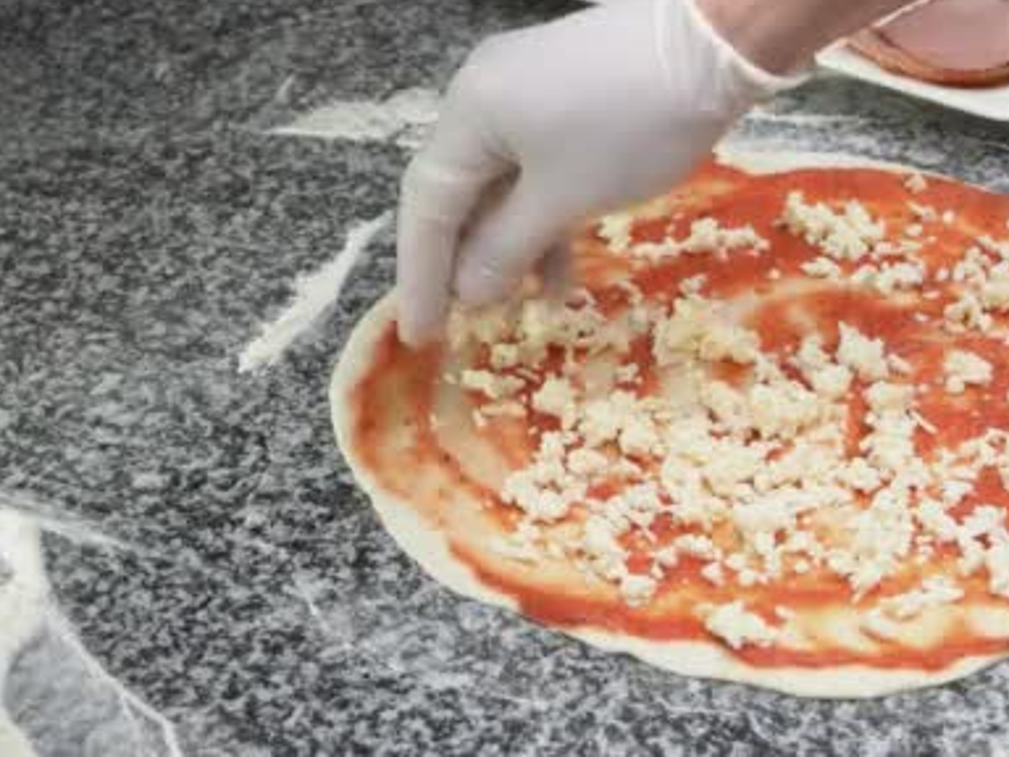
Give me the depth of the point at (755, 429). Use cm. 107.6
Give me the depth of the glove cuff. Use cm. 104.1
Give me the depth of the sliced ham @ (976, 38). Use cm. 125.3
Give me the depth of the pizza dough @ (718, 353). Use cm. 110.8
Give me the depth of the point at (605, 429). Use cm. 106.9
